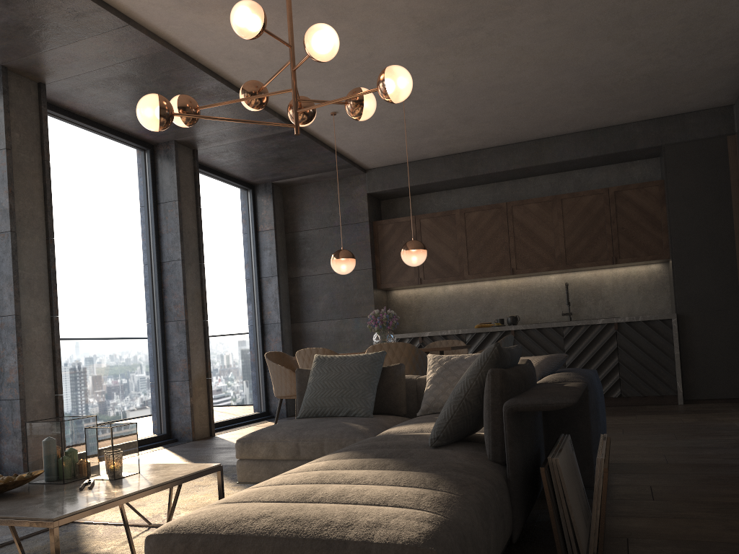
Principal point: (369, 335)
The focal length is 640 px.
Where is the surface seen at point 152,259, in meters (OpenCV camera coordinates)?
(-2.17, -0.76, 6.38)

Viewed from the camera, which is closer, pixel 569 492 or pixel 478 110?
pixel 569 492

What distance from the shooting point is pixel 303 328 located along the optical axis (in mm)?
8353

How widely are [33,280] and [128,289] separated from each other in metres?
1.32

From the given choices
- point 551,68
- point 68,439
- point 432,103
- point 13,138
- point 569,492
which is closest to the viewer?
point 569,492

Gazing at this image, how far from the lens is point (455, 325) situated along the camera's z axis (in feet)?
26.6

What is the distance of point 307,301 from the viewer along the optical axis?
8324 mm

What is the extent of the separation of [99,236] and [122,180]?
2.17 ft

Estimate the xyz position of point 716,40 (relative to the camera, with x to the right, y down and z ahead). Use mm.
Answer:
(2754, -2342, 5051)

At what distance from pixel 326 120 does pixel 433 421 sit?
12.7 feet

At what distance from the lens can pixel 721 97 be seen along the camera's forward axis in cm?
631

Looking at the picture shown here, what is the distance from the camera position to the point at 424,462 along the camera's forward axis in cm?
224

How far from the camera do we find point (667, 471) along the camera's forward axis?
3562 millimetres

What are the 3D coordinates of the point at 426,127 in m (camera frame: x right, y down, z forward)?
(0.59, -2.16, 6.62)

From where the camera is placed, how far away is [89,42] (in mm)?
4342

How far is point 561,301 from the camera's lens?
7.64 m

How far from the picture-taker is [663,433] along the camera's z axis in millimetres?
4890

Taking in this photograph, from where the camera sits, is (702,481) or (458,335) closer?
(702,481)

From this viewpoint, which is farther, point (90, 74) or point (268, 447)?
point (90, 74)

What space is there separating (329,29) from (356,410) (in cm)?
214

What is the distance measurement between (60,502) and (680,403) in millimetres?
6154

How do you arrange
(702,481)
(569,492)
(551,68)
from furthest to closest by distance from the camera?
(551,68), (702,481), (569,492)

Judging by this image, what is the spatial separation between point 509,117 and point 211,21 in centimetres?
332
